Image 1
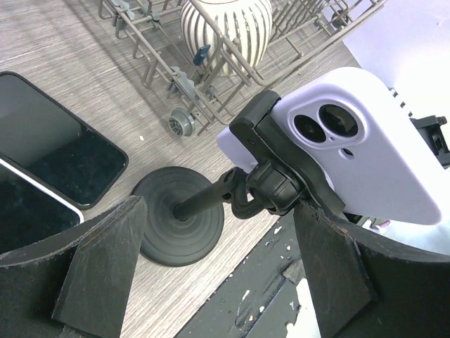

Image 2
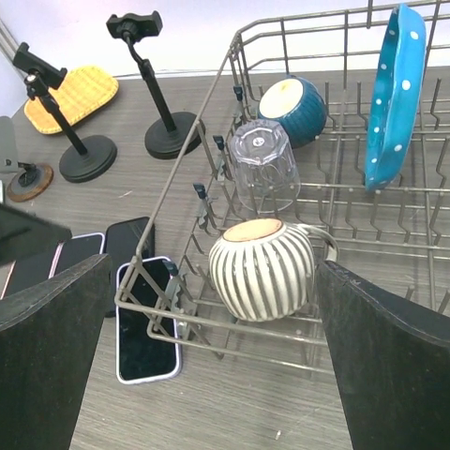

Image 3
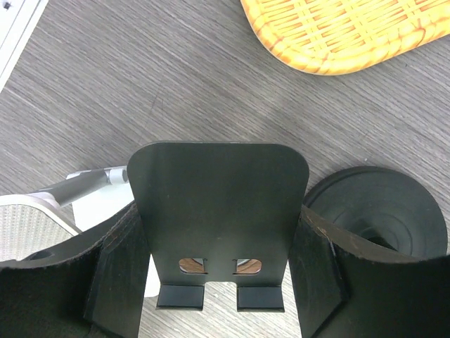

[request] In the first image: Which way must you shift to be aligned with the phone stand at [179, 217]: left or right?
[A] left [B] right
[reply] A
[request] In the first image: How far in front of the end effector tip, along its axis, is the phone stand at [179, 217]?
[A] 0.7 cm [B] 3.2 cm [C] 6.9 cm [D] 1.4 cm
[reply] C
